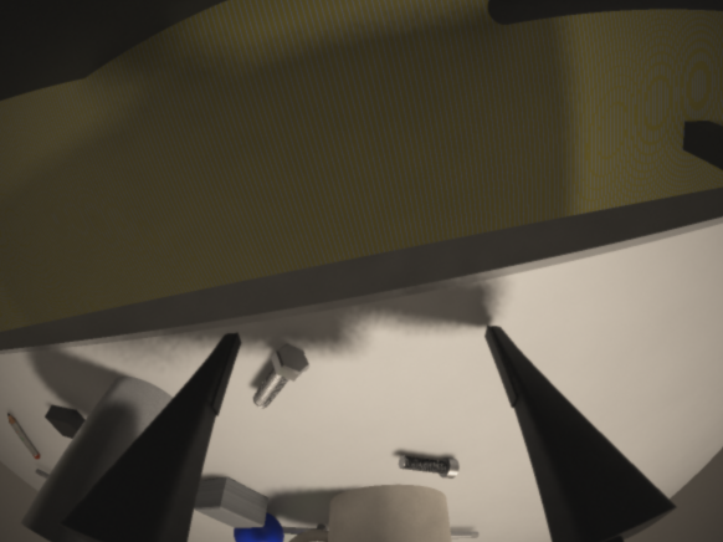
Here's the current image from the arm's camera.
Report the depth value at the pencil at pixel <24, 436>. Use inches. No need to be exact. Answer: 9 inches.
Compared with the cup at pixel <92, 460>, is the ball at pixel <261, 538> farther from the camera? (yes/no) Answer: Yes.
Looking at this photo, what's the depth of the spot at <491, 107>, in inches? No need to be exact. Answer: 34 inches.
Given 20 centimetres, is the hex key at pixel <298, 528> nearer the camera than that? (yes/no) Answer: No.
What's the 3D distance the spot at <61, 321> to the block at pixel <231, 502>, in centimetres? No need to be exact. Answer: 16 centimetres.
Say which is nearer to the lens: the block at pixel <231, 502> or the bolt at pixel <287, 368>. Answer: The bolt.
